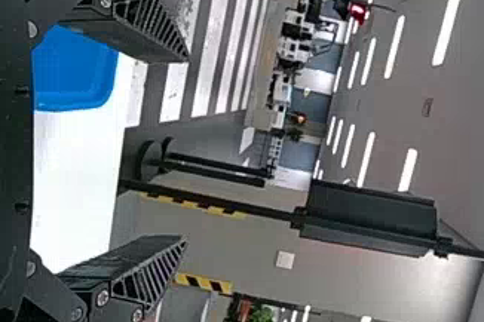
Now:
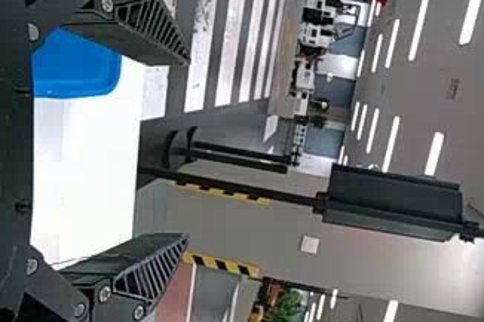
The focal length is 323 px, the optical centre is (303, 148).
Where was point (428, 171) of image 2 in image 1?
[402, 186]
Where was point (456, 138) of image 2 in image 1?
[429, 155]
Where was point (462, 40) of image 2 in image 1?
[435, 62]
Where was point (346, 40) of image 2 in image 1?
[324, 56]
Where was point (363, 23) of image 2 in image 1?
[340, 40]
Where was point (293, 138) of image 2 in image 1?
[268, 151]
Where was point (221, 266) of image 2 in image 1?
[193, 282]
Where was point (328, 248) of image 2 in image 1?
[304, 264]
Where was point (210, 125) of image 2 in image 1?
[185, 136]
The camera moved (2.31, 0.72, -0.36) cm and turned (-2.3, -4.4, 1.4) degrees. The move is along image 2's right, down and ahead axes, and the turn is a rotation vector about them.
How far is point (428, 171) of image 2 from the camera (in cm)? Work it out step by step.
Match in image 1: (402, 186)
Lens distortion: small
Corrected for the turn = (402, 186) rotated by (2.3, 4.4, -1.4) degrees = (430, 171)
Disparity in x = 430 - 428 = 2 px, too small to triangulate
Depth by eye ≈ 421.9 cm
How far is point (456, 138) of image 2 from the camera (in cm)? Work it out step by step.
Match in image 1: (429, 155)
Lens distortion: small
Corrected for the turn = (429, 155) rotated by (2.3, 4.4, -1.4) degrees = (459, 139)
Disparity in x = 459 - 456 = 3 px, too small to triangulate
Depth by eye ≈ 362.5 cm
